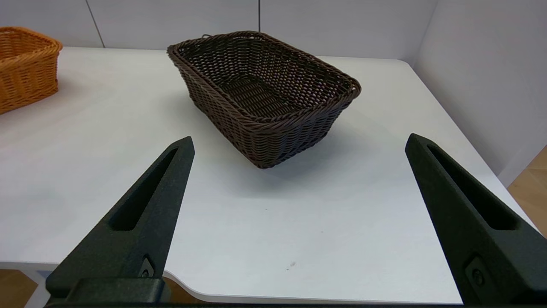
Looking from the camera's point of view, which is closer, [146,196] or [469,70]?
[146,196]

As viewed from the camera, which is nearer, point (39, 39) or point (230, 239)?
point (230, 239)

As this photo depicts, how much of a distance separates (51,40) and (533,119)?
827mm

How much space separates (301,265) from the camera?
290 millimetres

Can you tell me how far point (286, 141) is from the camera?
36.4 cm

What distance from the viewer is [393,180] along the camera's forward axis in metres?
0.386

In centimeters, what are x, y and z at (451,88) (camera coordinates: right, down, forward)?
(36.2, -13.5, 56.2)

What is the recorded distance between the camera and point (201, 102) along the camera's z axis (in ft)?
1.539

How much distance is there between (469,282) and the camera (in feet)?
0.267

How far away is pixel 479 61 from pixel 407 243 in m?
0.386

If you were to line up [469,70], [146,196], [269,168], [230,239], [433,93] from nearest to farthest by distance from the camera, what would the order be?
[146,196] < [230,239] < [269,168] < [469,70] < [433,93]

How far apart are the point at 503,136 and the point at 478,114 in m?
0.066

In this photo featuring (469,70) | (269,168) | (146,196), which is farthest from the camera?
(469,70)

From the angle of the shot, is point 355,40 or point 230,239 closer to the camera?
point 230,239

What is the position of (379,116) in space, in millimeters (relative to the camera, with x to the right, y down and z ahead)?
(195, -71, 510)

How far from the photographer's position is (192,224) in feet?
1.073

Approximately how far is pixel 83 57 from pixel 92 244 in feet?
2.628

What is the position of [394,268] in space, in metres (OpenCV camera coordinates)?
(0.127, 0.119, 0.289)

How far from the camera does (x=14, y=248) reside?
300mm

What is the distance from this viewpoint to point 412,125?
1.599 feet

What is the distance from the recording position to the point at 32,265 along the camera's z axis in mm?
290

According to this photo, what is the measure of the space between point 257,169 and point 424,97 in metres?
0.396

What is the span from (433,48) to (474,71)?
0.157 meters
